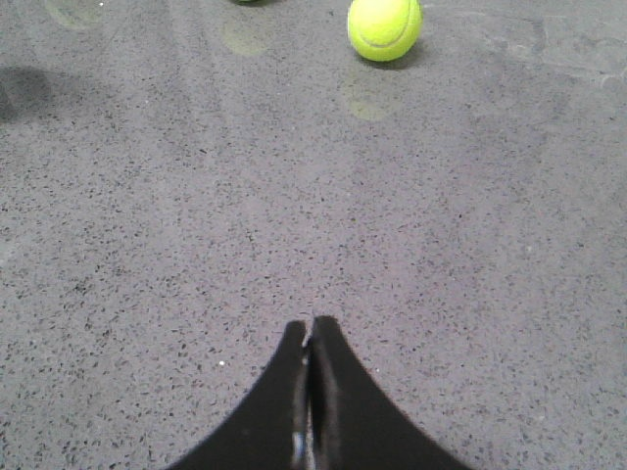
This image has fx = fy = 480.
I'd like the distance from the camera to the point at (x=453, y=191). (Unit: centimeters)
34.6cm.
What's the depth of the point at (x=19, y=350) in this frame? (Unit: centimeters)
24.8cm.
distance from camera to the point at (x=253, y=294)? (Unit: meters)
0.278m.
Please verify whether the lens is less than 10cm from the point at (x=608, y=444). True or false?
False.
